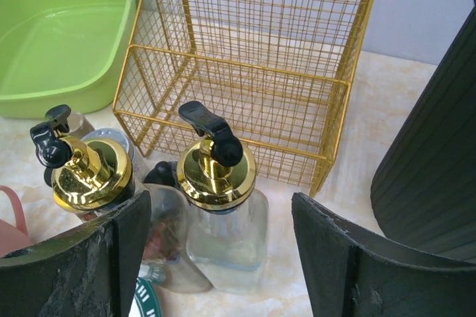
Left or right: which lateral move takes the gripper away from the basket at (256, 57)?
Left.
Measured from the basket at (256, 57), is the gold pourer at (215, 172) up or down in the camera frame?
Down.
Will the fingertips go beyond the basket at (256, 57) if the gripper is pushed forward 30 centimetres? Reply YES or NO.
NO.
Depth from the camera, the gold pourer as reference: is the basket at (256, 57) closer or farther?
Farther.
